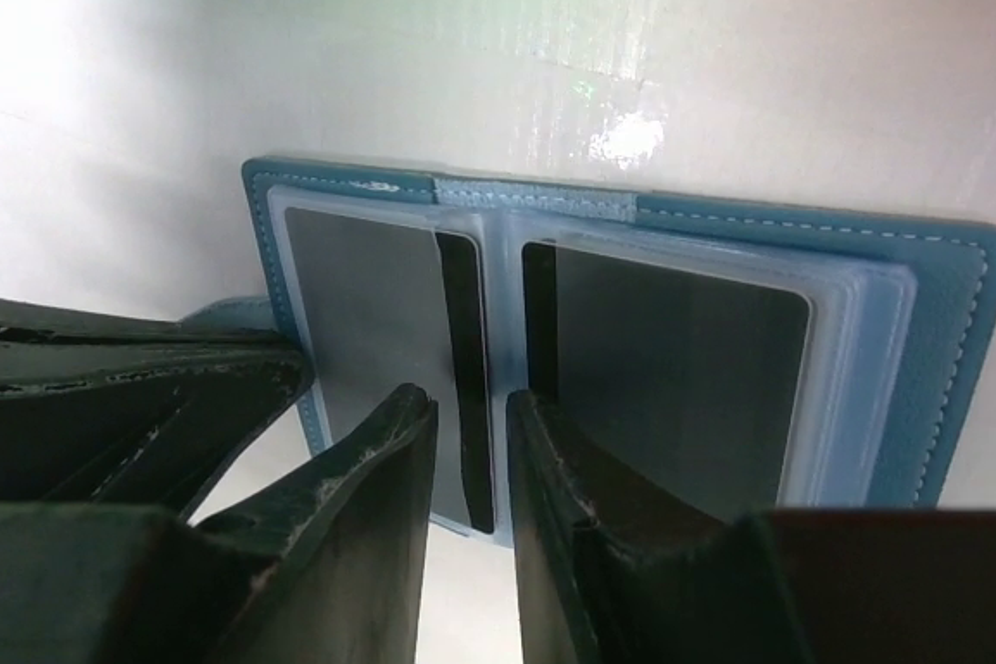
Estimate the camera's range to the card holder at (794,350). In millimeters, please. A rough figure will do. Digits only.
=> 112
Where's the card holder at (794,350) relative to the claw, left or right?
=> right
